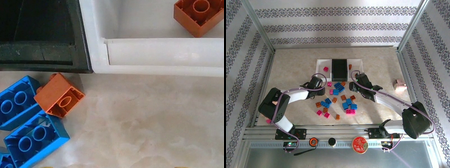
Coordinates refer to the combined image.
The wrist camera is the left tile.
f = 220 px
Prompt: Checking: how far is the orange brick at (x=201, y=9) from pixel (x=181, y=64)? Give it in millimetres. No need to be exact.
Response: 61 mm

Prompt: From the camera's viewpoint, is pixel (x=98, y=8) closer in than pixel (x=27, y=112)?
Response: Yes

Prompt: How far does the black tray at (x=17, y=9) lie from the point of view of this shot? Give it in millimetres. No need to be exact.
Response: 254 mm

